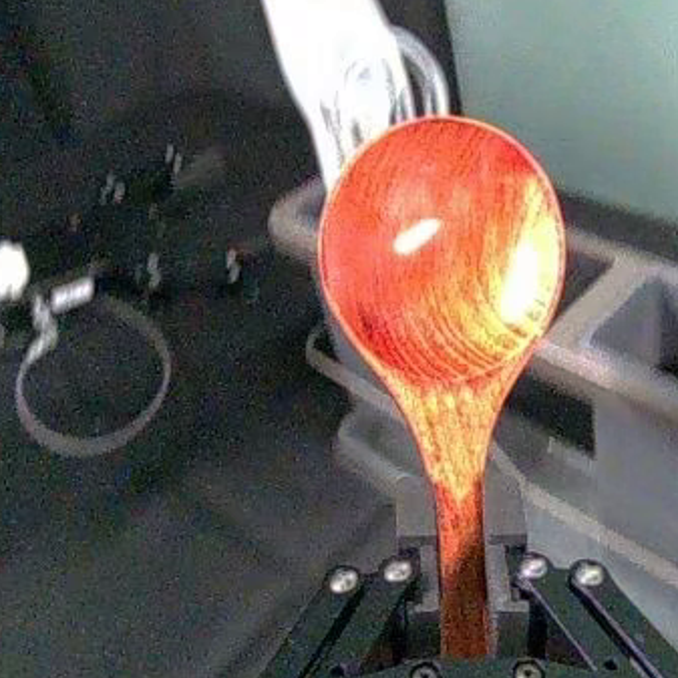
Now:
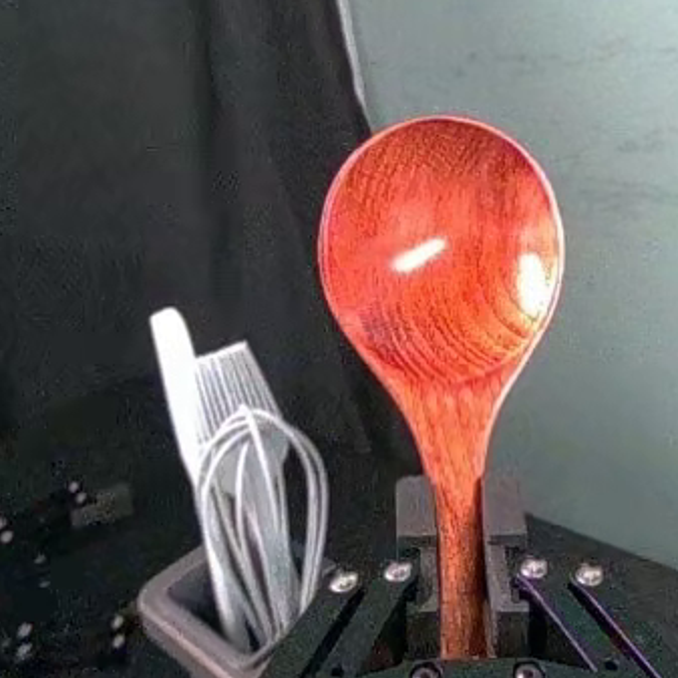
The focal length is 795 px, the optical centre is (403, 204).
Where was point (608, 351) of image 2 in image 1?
[646, 60]
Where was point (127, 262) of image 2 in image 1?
out of view
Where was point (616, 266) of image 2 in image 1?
out of view
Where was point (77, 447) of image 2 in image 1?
[139, 152]
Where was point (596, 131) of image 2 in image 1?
out of view
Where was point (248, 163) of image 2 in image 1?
out of view
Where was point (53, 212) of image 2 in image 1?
out of view
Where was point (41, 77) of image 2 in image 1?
out of view
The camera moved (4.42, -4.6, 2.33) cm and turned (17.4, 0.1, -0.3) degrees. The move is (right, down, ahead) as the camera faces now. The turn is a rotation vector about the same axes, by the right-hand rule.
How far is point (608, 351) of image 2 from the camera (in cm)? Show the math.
Match in image 1: (646, 60)
Lens distortion: small
Without the rotation = (646, 60) rotated by (-17.4, -0.1, 0.3) degrees = (643, 305)
Disparity in y = 305 − 351 = -46 px
Pixels from centre = 305 − 204 = 101 px
Depth = (focal length × move down − pixels from centre × move ahead) ÷ disparity = (795 × (-4.6) − 101 × 2.33) ÷ (-46) = (-3657 − 235.33) ÷ (-46) = -3892.33 ÷ (-46) = 84.6 cm
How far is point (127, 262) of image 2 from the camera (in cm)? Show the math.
Match in image 1: out of view, so can't triangulate
Estimated depth ≈ 85.8 cm
